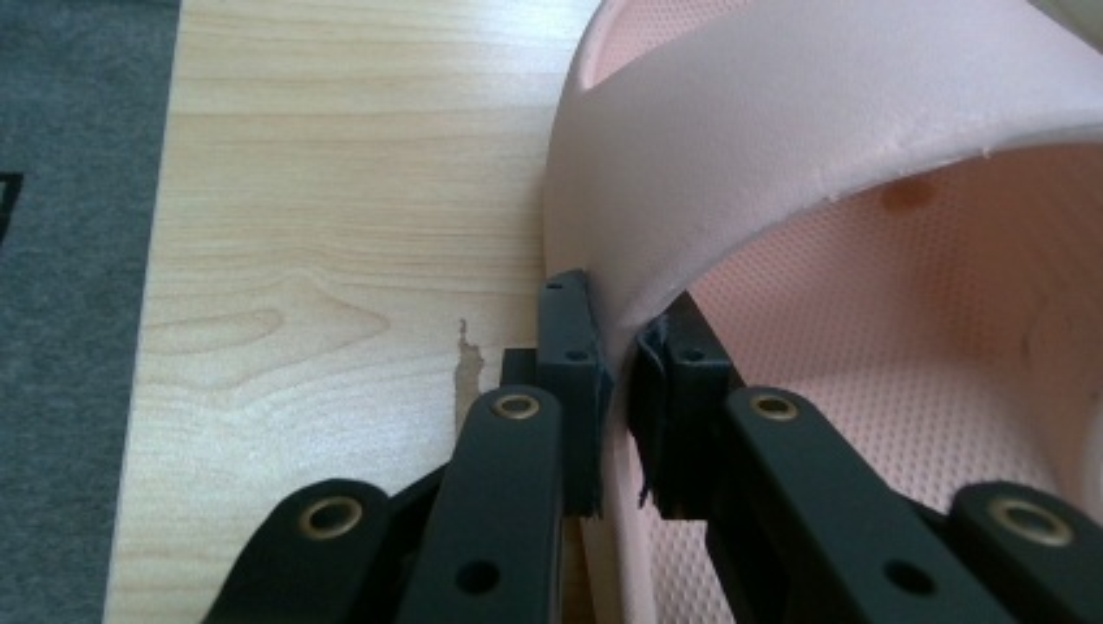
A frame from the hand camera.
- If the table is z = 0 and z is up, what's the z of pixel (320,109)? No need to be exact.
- Its height is 0 inches.
